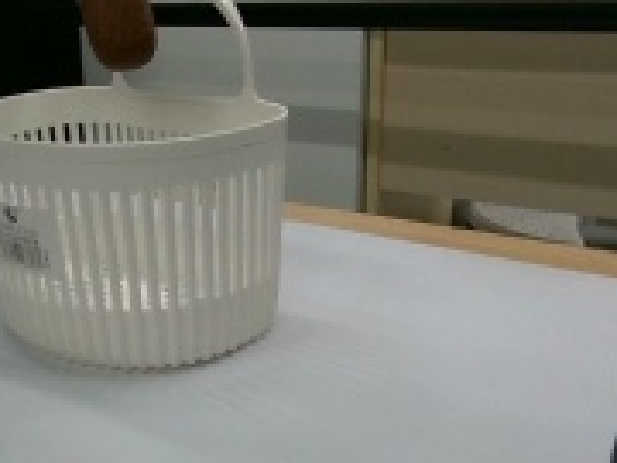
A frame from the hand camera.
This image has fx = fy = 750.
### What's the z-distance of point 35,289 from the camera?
About 0.305 meters.

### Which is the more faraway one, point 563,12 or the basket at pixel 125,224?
Point 563,12 is the farther one.

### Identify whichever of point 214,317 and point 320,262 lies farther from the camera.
The more distant is point 320,262.

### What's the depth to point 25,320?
The camera is 0.317 meters from point 25,320.

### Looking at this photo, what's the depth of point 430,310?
It's 0.380 meters away.

